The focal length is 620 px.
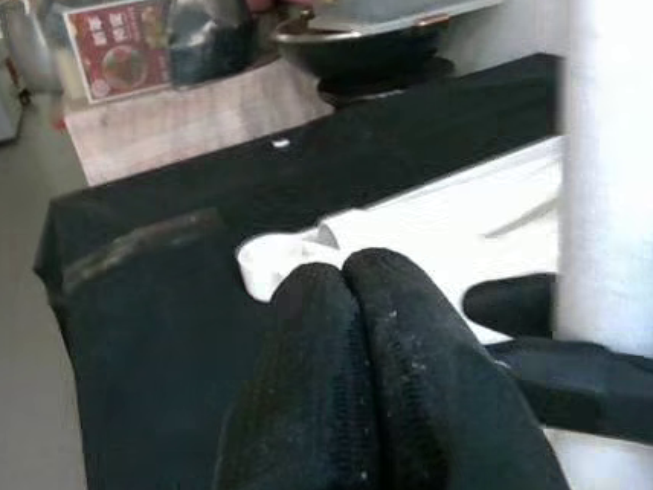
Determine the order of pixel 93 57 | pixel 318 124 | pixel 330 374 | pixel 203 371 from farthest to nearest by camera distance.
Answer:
pixel 93 57 > pixel 318 124 > pixel 203 371 > pixel 330 374

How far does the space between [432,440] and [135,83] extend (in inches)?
48.21

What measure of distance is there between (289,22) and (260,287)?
71.3 cm

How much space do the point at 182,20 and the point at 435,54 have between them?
47.5cm

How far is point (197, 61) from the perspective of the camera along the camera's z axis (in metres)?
1.165

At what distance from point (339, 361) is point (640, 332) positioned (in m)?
0.151

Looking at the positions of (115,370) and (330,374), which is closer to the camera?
(330,374)

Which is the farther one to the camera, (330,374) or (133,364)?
(133,364)

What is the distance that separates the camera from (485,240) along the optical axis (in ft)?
1.629

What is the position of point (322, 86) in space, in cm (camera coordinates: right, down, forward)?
(-0.6, -27.3, 106.5)

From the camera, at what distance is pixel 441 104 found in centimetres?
86.9

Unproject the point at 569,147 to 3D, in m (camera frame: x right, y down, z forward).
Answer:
(0.074, -0.030, 0.190)

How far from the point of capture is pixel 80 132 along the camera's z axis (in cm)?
114.5

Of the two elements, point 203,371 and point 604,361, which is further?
point 203,371

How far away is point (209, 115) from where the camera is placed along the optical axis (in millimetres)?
1213

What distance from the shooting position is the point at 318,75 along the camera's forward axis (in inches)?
40.96

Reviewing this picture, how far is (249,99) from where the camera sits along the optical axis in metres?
1.226

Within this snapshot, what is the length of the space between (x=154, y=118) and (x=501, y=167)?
2.635ft

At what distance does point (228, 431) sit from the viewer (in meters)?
0.068

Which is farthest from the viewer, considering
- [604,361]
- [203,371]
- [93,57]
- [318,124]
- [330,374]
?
[93,57]

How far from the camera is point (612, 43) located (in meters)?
0.174

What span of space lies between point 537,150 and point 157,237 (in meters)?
0.402

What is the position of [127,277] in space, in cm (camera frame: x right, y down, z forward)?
(-19.7, 3.2, 61.8)
